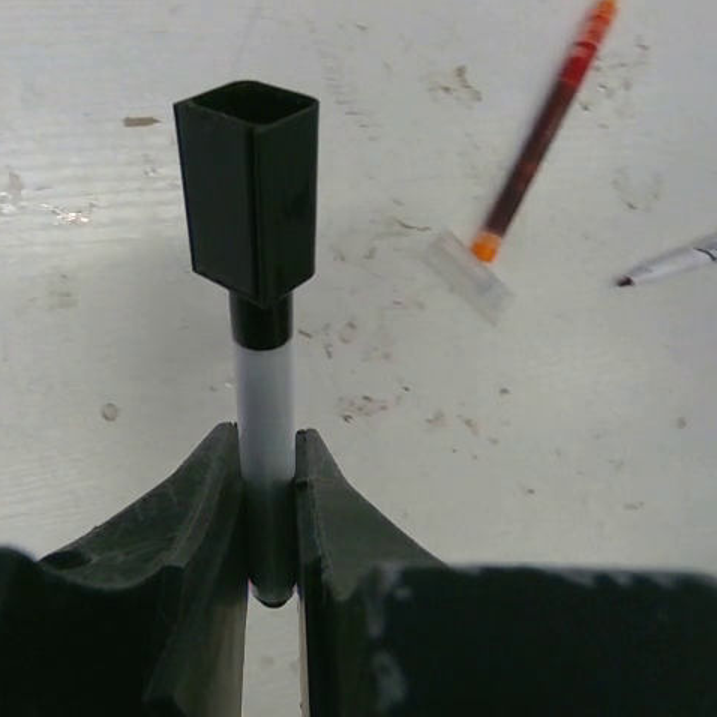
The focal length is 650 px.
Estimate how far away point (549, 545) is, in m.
0.303
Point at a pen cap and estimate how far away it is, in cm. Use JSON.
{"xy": [251, 123], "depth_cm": 6.9}
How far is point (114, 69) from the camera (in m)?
0.231
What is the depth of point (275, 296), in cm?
8.3
